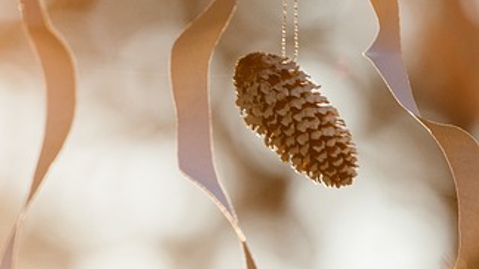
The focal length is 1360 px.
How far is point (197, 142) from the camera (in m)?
0.672
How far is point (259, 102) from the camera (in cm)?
70.1
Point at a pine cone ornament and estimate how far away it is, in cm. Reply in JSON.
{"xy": [294, 118], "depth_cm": 69.5}
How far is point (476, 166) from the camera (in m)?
0.709
